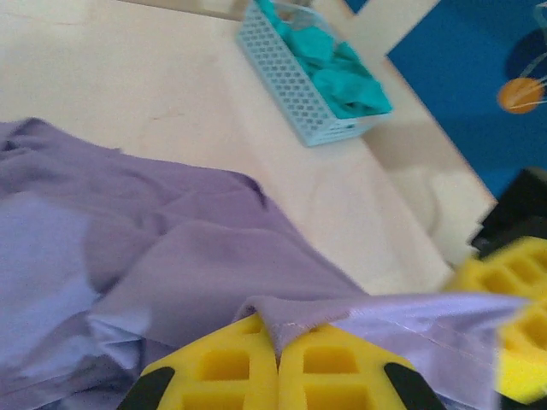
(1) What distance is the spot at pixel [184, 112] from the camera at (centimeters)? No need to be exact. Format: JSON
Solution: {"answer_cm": 48}
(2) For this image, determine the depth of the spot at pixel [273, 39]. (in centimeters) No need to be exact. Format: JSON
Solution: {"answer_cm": 58}
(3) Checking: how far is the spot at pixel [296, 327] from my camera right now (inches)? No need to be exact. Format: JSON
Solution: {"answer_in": 3}
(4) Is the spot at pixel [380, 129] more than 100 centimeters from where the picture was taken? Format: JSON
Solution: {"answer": false}
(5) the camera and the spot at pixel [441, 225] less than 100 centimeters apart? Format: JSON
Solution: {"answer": true}
